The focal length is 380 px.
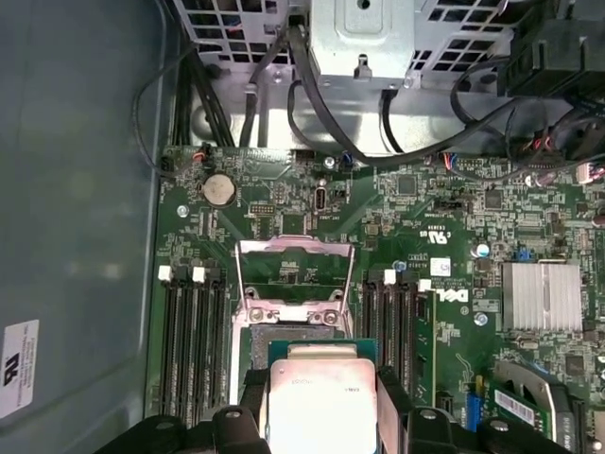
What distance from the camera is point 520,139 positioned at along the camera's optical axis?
0.850ft

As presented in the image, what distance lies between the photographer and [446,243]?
0.804ft

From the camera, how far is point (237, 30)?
0.225 metres

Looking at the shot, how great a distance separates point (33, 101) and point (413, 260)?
21.2 centimetres

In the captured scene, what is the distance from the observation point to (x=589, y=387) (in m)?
0.237

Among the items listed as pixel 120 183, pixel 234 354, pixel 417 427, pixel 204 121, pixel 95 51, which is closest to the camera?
pixel 417 427

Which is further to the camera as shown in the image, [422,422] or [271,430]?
[271,430]

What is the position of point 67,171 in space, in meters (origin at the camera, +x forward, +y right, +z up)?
(0.150, -0.094, 0.024)

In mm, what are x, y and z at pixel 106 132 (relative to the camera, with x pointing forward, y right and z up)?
(181, -94, 48)

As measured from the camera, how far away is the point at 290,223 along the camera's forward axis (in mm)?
245

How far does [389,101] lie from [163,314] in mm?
207

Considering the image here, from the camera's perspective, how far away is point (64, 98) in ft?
0.479

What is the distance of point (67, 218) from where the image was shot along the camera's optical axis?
152 millimetres

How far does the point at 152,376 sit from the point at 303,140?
0.181 metres

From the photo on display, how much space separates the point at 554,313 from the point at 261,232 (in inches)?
7.46

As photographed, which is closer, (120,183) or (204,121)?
(120,183)

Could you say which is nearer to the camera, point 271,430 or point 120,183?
point 271,430

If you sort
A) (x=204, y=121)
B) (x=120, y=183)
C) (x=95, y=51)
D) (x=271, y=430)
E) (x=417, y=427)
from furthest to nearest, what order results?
(x=204, y=121), (x=120, y=183), (x=95, y=51), (x=271, y=430), (x=417, y=427)

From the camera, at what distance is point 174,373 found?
0.761 ft

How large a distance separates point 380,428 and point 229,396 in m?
0.122

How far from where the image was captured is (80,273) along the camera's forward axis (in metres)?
0.163

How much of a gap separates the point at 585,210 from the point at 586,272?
0.135ft

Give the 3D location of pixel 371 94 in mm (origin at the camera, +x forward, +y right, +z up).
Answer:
(269, 51, 98)
